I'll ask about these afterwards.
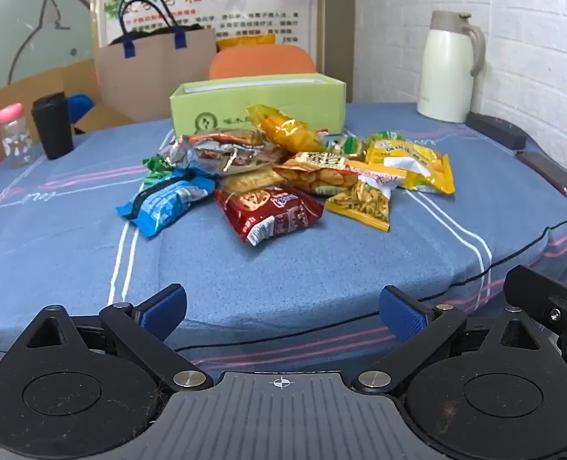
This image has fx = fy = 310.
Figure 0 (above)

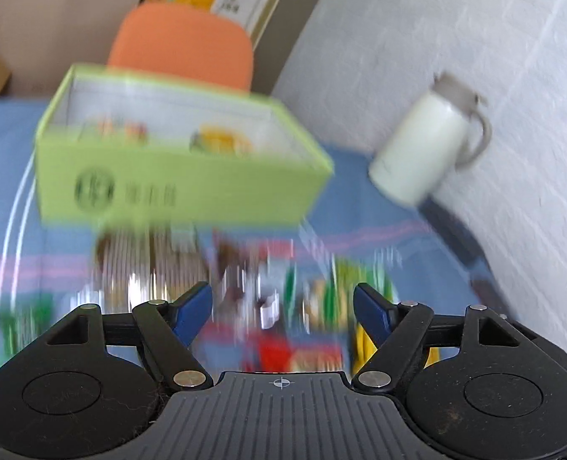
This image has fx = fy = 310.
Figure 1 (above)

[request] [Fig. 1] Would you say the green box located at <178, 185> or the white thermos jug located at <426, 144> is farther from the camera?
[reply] The white thermos jug is the more distant one.
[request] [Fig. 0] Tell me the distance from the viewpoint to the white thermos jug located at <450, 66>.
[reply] Roughly 55cm from the viewpoint.
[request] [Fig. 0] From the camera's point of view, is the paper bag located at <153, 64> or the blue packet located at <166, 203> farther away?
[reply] The paper bag is further.
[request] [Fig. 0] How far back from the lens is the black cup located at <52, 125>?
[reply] Looks like 47cm.
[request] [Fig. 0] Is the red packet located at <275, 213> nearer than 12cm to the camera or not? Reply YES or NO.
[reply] NO.
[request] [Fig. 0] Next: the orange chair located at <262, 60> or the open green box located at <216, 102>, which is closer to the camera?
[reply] The open green box is closer to the camera.
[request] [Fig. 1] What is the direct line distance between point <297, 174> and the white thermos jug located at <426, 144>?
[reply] Roughly 33cm.
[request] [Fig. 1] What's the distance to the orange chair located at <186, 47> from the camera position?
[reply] About 61cm from the camera.
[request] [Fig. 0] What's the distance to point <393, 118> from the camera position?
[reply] I'd say 62cm.
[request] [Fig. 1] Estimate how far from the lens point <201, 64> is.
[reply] About 65cm.
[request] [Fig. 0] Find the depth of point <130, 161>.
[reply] Somewhere near 46cm.
